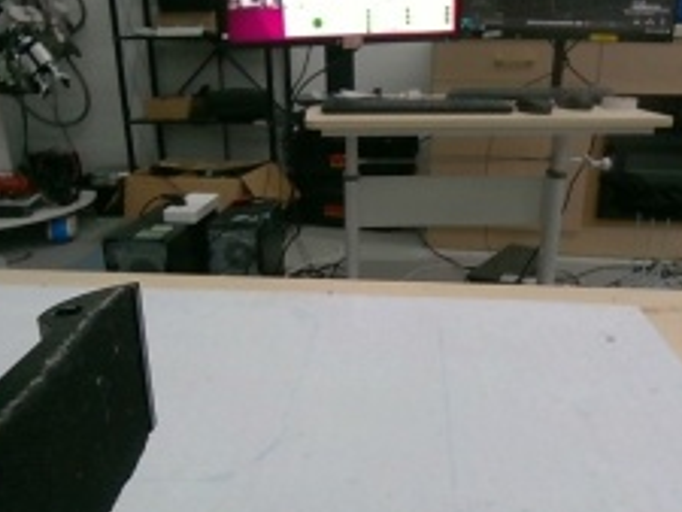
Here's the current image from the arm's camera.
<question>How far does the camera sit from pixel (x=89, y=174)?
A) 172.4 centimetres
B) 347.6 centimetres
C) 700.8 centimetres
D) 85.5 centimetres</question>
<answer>B</answer>
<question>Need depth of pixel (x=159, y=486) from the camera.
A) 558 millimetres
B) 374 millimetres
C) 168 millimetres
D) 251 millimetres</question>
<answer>D</answer>
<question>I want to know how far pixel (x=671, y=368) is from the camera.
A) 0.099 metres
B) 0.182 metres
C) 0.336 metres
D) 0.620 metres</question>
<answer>C</answer>
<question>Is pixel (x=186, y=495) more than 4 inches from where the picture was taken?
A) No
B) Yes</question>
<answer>B</answer>
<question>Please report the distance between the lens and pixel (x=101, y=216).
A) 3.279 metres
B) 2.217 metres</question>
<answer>A</answer>
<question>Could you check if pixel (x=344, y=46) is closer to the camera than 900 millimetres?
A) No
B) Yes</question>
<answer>A</answer>
